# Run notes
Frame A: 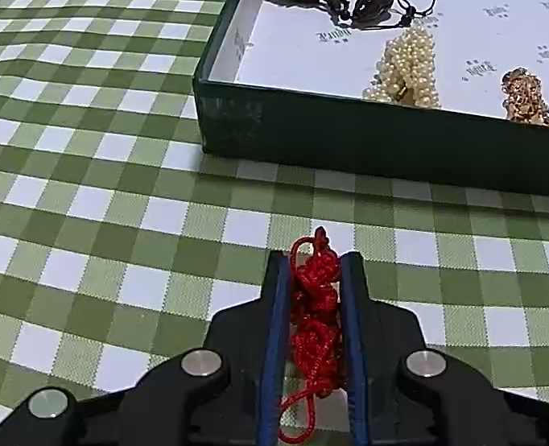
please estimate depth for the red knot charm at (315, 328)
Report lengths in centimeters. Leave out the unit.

11

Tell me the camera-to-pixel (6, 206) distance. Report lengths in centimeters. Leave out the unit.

17

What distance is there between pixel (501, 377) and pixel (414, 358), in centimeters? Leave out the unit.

8

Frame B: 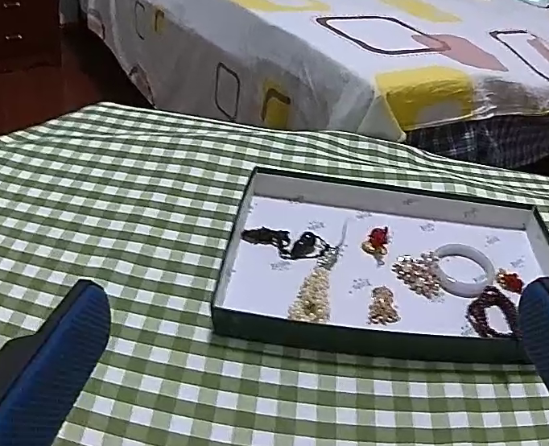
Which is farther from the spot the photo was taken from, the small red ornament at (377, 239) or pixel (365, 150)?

pixel (365, 150)

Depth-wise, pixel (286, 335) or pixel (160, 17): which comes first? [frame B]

pixel (286, 335)

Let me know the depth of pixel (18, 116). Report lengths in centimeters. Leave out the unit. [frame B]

161

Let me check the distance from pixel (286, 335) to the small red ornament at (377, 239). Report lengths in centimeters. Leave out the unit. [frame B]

16

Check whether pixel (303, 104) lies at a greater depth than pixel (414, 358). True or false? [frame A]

true

